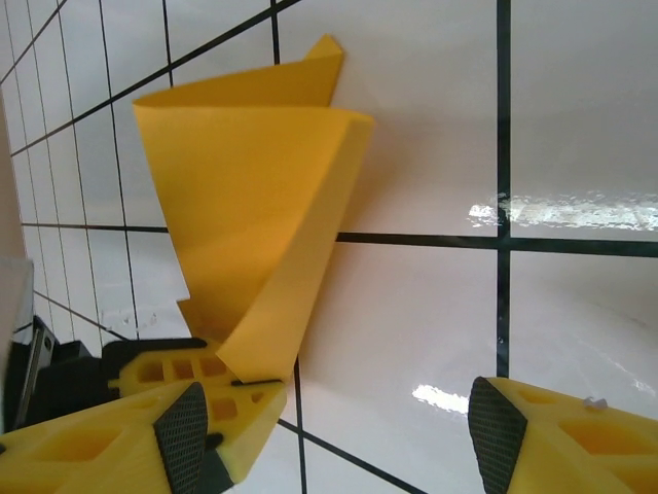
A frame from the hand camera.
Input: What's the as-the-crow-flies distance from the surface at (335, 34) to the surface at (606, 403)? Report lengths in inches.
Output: approximately 6.0 inches
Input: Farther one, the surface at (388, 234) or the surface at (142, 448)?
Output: the surface at (388, 234)
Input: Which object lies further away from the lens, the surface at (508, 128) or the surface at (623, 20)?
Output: the surface at (508, 128)
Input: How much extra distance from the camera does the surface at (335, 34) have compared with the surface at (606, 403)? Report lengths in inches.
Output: approximately 1.9 inches
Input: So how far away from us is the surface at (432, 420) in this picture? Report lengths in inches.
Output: approximately 5.9 inches
